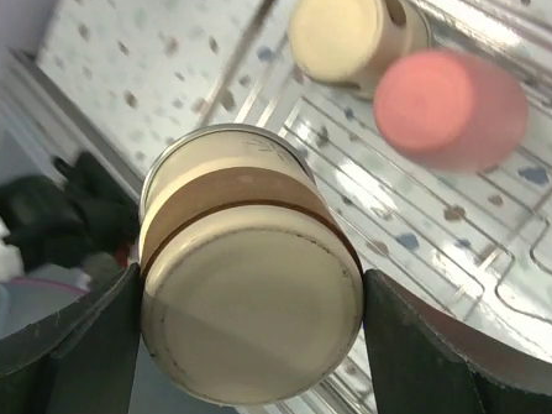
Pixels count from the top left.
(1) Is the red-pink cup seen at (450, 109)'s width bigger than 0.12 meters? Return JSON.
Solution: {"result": false}
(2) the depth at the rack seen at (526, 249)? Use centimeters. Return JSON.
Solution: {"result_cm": 35}
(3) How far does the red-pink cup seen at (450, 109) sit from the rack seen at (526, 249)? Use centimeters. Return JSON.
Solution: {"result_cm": 16}
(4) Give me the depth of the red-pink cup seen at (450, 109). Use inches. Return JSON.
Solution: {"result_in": 9}
